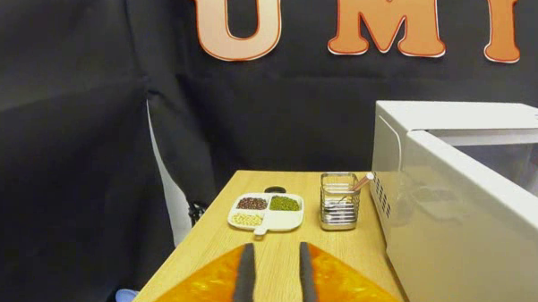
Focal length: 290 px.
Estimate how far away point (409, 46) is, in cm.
74.4
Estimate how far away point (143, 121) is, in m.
0.942
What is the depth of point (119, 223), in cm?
78.1
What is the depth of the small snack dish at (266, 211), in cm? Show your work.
True span ≈ 15.9 cm
Edges: (228, 215), (302, 213)
Span in the image = sqrt((302 - 228)^2 + (215 - 213)^2) = 74 px
Distance from the camera = focal length * true span / span in the image = 290 * 15.9 / 74 = 62.3 cm
